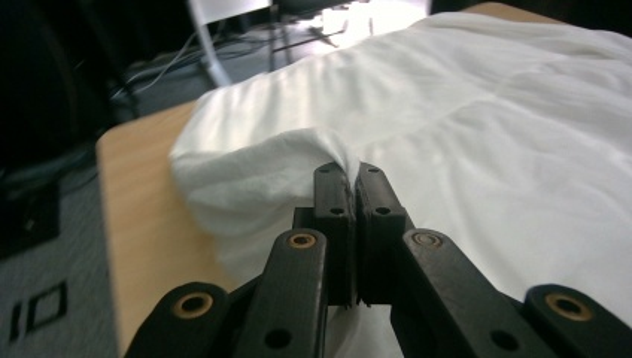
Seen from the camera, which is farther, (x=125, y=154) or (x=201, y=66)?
(x=201, y=66)

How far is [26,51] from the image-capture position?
106.8 centimetres

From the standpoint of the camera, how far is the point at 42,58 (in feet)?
3.631

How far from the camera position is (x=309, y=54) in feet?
6.175

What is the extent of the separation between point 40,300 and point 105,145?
0.803m

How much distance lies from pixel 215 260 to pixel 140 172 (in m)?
0.185

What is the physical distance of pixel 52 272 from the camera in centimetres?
100.4

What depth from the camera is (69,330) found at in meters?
0.869

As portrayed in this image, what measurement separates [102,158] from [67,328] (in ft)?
2.373

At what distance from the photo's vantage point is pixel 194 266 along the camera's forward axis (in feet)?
0.996

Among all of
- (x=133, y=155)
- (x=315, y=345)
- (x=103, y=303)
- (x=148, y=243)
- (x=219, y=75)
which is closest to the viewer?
(x=315, y=345)

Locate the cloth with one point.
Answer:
(485, 133)

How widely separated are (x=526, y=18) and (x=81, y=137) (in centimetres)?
155.9

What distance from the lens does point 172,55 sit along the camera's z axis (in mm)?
1999

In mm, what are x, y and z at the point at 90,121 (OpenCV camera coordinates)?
(-940, -240, 1336)

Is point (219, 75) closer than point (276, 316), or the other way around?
point (276, 316)

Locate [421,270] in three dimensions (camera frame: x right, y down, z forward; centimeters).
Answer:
(2.1, 1.8, 6.4)

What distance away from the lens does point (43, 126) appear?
119.2 centimetres
